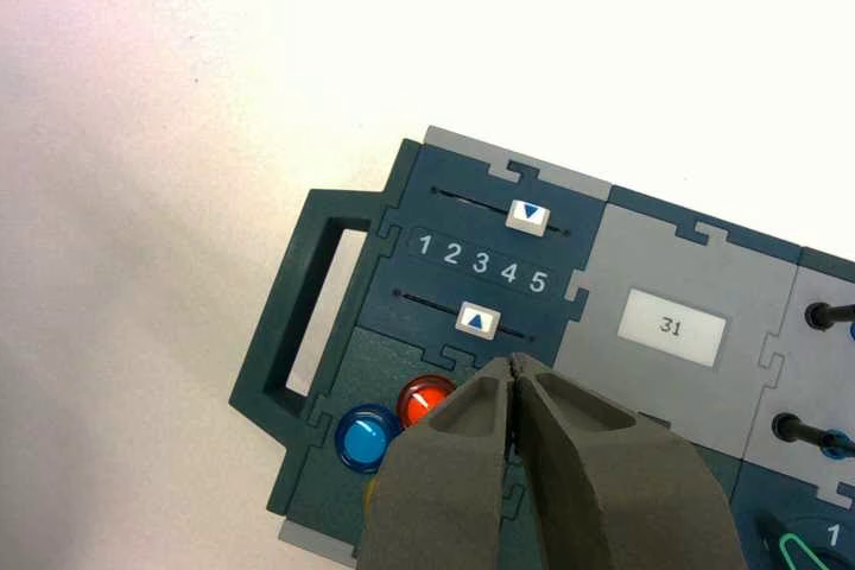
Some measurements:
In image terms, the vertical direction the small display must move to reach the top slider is up.
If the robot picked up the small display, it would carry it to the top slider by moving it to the left in the frame.
